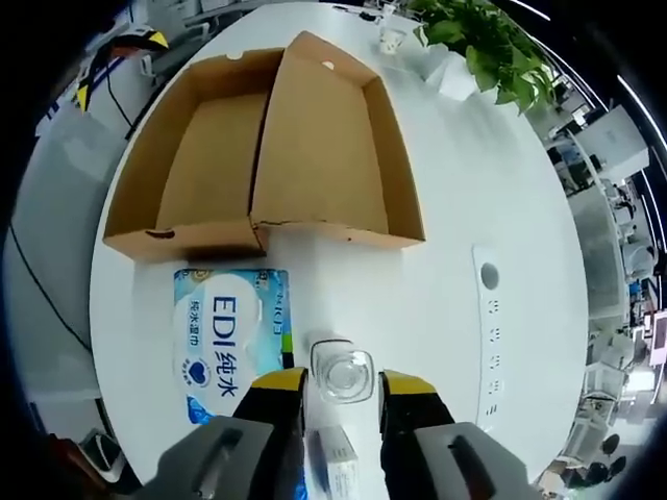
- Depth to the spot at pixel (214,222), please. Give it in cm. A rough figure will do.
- 12 centimetres
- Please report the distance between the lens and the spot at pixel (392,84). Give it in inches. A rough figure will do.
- 13 inches
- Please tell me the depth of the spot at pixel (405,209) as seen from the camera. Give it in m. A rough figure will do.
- 0.23 metres
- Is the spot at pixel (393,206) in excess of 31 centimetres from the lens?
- No
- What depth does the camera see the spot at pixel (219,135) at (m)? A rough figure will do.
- 0.23 metres
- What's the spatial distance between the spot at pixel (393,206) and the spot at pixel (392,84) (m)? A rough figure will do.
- 0.32 metres
